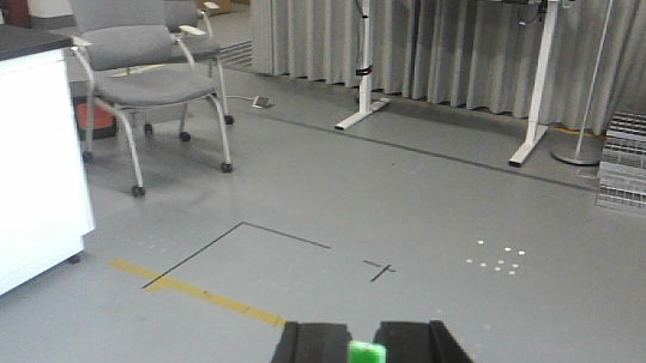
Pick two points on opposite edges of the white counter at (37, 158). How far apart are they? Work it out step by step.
Actual size ≈ 77.3 cm
Edge pixels: (37, 30), (37, 274)
Size in pixels = 274 − 30 = 244 px
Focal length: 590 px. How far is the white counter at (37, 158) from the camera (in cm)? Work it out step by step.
Depth = focal length × actual size / size in pixels = 590 × 77.3 / 244 = 186.9 cm
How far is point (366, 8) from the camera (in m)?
3.339
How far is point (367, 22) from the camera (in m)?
3.360
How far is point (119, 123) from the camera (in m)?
3.208
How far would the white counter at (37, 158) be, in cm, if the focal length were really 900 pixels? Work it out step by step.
Depth = focal length × actual size / size in pixels = 900 × 77.3 / 244 = 285.1 cm
